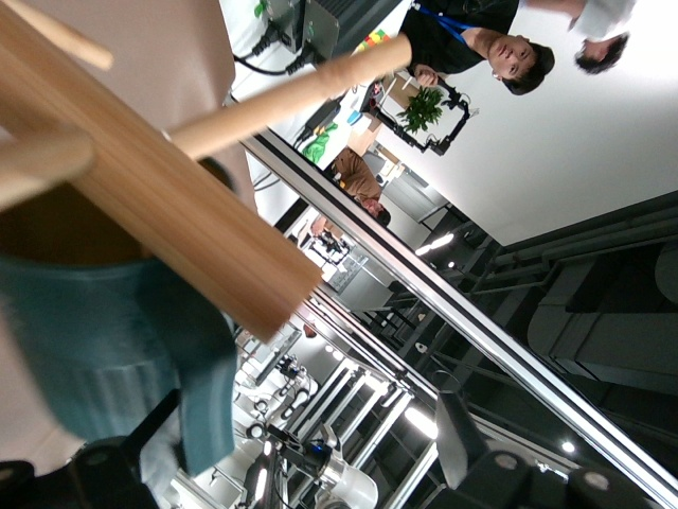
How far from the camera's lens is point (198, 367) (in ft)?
0.375

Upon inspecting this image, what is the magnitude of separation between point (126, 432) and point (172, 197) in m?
0.101

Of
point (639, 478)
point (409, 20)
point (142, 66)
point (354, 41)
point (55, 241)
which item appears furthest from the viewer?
point (409, 20)

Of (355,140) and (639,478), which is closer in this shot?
(639,478)

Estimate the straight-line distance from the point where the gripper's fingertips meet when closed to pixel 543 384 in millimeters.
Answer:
605

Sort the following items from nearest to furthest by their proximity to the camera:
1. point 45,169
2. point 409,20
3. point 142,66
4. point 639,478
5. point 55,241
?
point 45,169
point 55,241
point 142,66
point 639,478
point 409,20

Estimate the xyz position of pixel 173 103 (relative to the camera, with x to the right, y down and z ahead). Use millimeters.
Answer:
(-212, -195, 512)

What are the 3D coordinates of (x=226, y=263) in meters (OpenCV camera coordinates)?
(-0.025, 0.001, 0.087)

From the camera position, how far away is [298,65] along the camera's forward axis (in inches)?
22.73

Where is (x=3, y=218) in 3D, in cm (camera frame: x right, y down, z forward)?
(-8.8, -1.0, 10.6)

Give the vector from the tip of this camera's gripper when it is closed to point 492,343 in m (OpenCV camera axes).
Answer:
(0.244, 0.068, 0.474)

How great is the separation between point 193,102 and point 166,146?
516mm

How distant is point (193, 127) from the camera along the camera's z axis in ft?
0.351

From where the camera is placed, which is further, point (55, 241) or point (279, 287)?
point (55, 241)

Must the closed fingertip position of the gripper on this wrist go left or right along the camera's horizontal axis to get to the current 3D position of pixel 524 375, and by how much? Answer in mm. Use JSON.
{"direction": "right", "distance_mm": 299}

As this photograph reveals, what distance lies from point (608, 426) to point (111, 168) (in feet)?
2.613

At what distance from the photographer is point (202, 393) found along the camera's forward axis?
4.72 inches

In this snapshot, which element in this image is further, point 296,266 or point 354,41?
point 354,41

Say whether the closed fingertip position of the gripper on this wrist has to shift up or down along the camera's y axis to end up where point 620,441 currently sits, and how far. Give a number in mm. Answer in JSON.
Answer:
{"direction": "down", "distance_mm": 231}

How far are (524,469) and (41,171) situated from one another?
0.423 feet

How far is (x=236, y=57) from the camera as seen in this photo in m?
0.565

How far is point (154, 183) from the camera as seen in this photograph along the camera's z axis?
0.087 metres

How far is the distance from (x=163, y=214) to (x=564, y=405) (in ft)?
2.404

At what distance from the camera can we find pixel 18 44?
90 millimetres

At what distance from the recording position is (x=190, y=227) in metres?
0.087

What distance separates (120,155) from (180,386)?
6.5 cm

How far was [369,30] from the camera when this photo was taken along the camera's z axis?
0.614m
